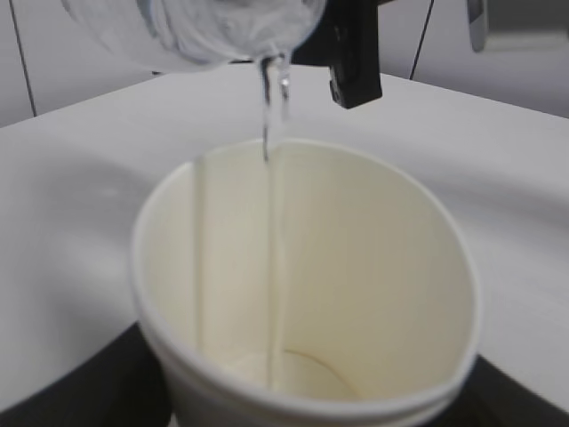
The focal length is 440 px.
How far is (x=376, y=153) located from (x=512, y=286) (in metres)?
0.175

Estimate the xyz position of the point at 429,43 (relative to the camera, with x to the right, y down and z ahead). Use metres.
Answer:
(0.205, -0.219, 0.620)

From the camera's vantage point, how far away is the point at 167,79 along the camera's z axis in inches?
20.03

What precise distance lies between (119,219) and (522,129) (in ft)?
1.429

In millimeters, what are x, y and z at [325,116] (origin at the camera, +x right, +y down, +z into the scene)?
(44, -88, 465)

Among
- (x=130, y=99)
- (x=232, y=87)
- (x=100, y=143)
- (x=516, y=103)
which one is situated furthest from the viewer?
(x=516, y=103)

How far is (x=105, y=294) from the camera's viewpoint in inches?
8.76

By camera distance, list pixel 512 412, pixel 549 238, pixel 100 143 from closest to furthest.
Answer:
pixel 512 412, pixel 549 238, pixel 100 143

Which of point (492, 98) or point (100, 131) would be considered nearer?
point (100, 131)

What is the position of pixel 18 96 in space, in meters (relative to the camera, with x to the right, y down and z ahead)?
(-0.233, -0.089, 0.386)

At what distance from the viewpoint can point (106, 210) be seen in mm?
281

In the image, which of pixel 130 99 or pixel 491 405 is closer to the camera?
pixel 491 405

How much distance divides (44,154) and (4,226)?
91 millimetres

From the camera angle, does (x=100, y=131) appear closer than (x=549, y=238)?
No

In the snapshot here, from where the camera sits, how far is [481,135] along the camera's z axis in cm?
46.2

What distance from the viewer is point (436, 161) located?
39.8 centimetres

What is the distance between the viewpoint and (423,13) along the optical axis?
61.0 centimetres

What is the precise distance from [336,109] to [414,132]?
0.089m

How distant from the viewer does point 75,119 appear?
39.1cm

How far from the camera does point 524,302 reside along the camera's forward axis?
0.249 meters

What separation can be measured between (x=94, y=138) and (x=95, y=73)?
0.122m

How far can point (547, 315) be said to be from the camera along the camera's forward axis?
243 mm

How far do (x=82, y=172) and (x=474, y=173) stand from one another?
31.9cm
